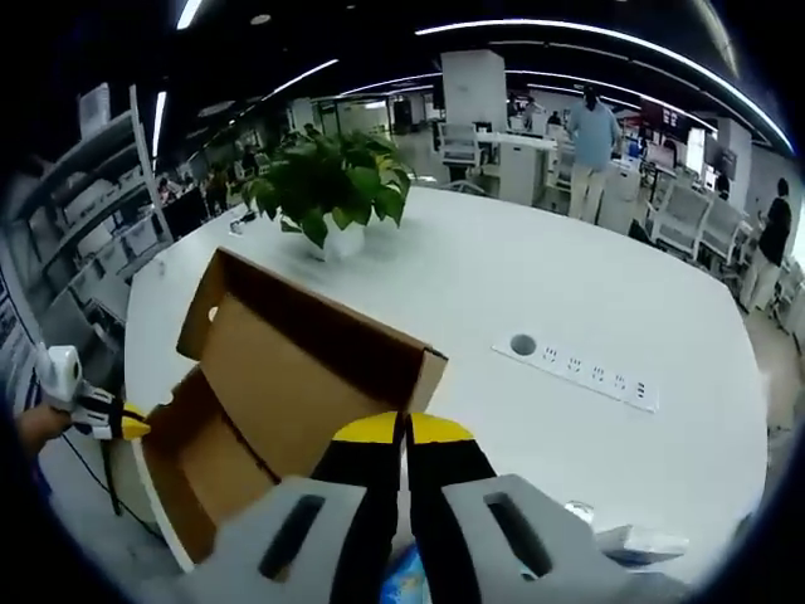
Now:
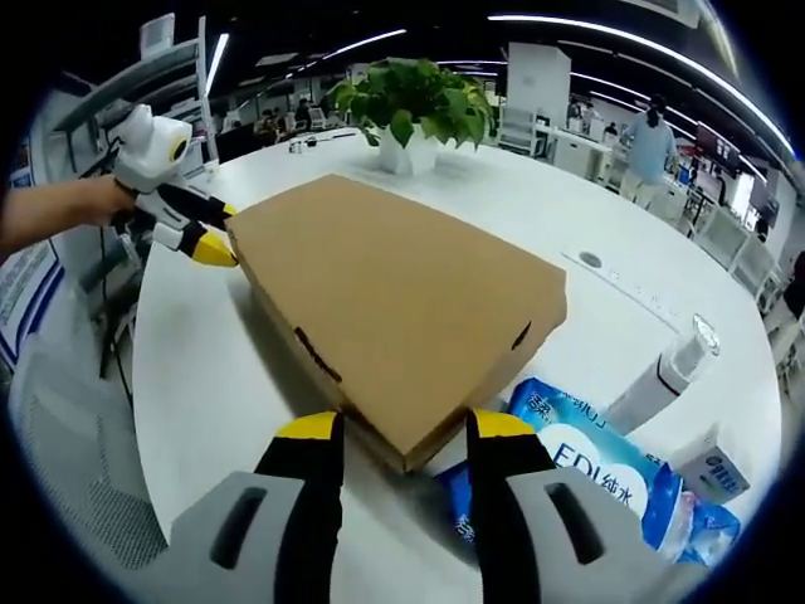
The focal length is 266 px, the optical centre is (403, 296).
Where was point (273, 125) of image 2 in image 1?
[222, 177]
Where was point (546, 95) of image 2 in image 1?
[484, 98]
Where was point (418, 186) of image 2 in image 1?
[345, 277]
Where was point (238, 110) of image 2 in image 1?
[188, 162]
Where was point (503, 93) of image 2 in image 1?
[442, 105]
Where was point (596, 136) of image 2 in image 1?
[540, 131]
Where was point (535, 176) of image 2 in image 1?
[470, 225]
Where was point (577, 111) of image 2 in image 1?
[517, 108]
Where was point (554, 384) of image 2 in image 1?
hidden
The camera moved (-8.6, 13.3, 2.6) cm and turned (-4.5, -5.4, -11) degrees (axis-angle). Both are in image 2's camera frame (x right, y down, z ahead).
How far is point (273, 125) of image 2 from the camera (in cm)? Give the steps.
Match in image 1: (222, 177)
Lens distortion: too large to triangulate
Estimated depth ≈ 427.6 cm
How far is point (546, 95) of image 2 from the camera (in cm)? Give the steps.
Match in image 1: (484, 98)
Lens distortion: too large to triangulate
Estimated depth ≈ 340.1 cm
